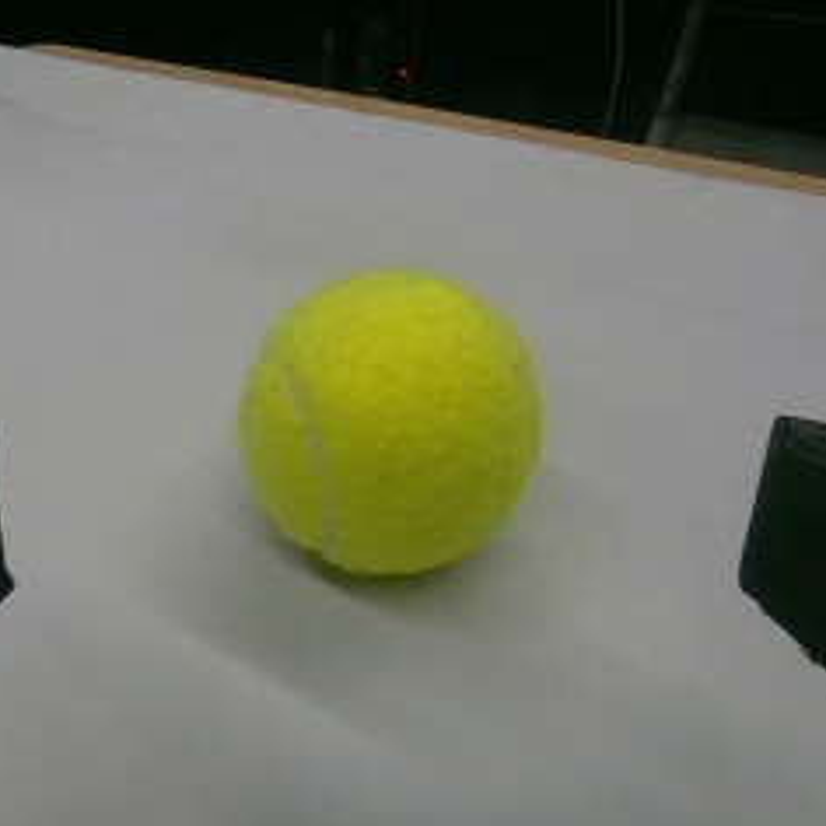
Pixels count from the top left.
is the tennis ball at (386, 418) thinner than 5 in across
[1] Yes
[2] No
1
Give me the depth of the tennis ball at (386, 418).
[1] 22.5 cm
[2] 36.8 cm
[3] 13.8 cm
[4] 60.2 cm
3
